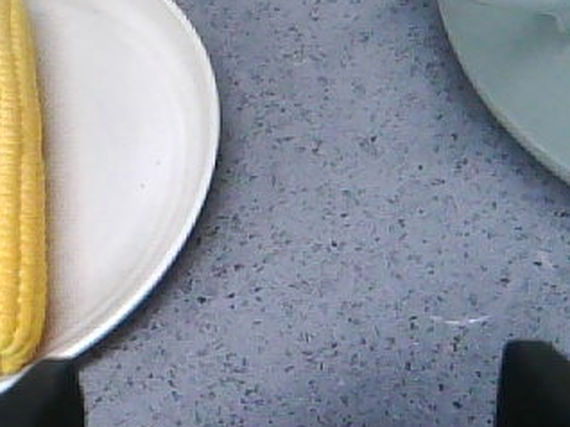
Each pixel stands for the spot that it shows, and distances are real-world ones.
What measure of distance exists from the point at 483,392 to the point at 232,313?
0.089 metres

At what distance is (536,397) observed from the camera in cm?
10.4

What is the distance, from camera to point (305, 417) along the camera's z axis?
29.5 centimetres

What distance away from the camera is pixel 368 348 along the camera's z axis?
30.3 cm

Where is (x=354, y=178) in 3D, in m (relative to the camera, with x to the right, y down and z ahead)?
(0.026, -0.013, 0.334)

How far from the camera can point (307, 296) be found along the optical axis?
0.314 metres

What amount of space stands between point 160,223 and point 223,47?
0.090 m

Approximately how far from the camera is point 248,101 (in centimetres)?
35.5

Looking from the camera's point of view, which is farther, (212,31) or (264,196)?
(212,31)

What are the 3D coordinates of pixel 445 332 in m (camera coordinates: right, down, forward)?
(0.054, 0.040, 0.303)

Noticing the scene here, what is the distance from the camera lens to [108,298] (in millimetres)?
308

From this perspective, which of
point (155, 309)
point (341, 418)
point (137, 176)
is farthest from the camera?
point (137, 176)

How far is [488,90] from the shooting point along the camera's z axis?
0.983 ft

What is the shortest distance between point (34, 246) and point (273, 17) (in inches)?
5.70

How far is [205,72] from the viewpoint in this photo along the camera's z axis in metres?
0.330

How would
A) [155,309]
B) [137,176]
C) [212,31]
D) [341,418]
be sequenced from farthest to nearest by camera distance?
[212,31] → [137,176] → [155,309] → [341,418]

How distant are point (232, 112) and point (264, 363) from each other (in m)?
0.105

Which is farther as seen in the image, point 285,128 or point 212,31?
point 212,31

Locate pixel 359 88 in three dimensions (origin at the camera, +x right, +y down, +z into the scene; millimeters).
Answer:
(29, -50, 352)

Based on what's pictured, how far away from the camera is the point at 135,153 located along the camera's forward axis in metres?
0.343

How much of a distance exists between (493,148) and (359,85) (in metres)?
0.059

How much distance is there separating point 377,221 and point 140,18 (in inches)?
4.99

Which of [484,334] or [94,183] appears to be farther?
[94,183]
